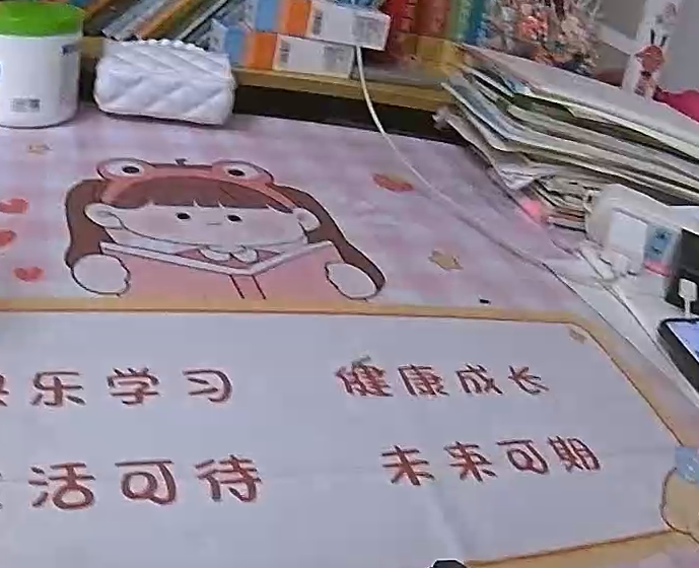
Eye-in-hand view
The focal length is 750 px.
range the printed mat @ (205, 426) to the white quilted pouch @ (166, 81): 39.9 centimeters
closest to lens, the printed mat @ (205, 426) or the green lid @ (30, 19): the printed mat
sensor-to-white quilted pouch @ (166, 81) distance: 63.8 centimeters
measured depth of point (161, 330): 39.2 centimeters
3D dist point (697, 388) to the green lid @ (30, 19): 57.5 centimeters
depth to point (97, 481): 28.9 centimeters
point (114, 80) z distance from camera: 62.5 centimeters
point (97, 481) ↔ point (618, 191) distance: 53.1 centimeters
